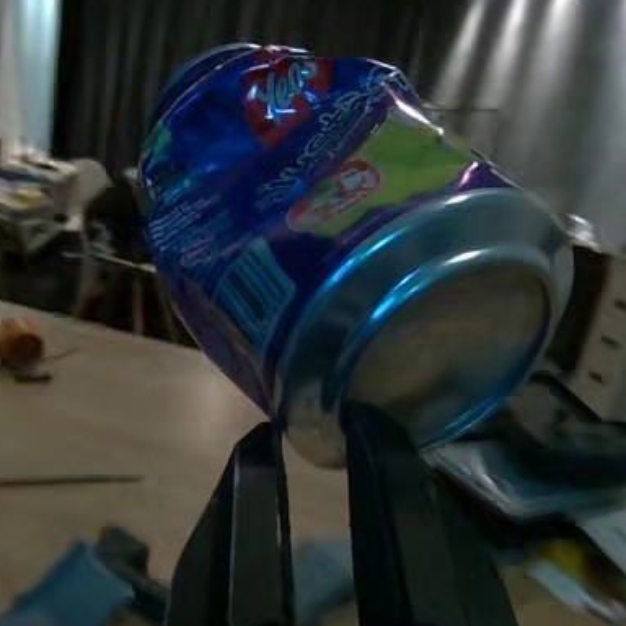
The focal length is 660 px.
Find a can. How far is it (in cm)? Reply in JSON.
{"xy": [344, 255], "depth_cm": 10.2}
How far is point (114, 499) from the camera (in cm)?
45.7
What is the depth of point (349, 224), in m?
0.105
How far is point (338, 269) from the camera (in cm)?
10.1
